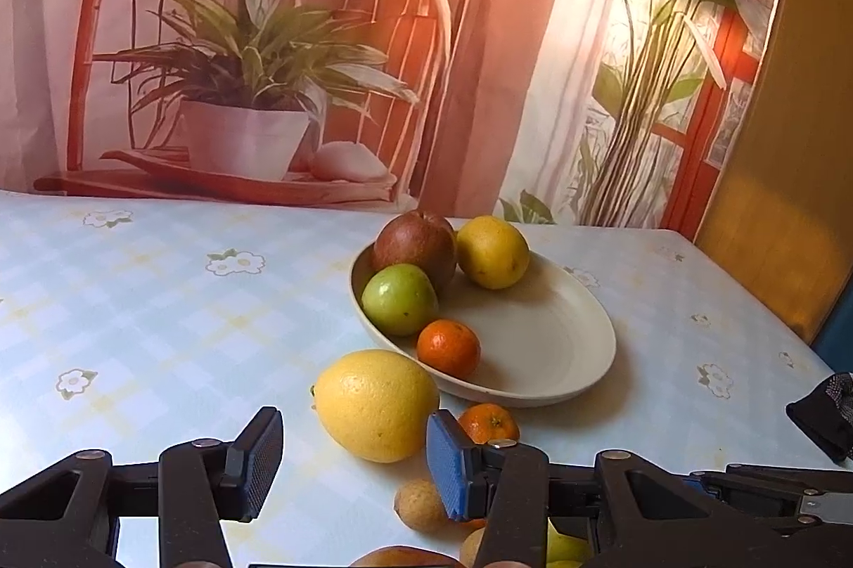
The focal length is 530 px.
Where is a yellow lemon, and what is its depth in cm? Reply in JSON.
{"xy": [375, 398], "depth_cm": 23.6}
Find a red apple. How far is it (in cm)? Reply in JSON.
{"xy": [418, 237], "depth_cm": 35.4}
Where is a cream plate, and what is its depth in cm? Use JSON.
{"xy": [547, 339], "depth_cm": 36.7}
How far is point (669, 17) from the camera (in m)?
0.521
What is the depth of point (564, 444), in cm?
28.9
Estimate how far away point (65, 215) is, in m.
0.424
